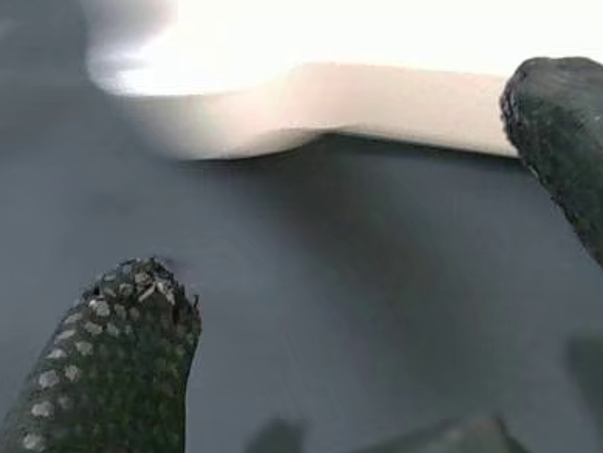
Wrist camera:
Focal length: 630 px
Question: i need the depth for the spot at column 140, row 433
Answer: 8 cm

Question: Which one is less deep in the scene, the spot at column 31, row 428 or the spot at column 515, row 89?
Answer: the spot at column 31, row 428

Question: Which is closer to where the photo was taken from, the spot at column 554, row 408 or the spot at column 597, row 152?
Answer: the spot at column 597, row 152

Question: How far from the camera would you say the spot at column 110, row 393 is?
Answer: 8 cm

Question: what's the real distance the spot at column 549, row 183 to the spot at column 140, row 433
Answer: 6 cm

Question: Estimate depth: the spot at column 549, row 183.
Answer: 9 cm

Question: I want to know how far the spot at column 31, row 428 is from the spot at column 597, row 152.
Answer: 7 cm

